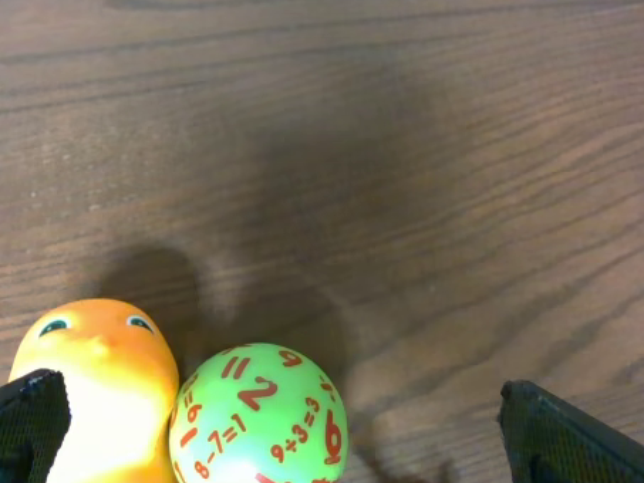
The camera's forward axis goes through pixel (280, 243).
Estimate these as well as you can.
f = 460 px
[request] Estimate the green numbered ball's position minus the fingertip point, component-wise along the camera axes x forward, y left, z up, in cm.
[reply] (5.2, 0.7, -2.1)
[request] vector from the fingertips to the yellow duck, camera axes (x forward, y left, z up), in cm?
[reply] (6.1, 6.2, 0.2)
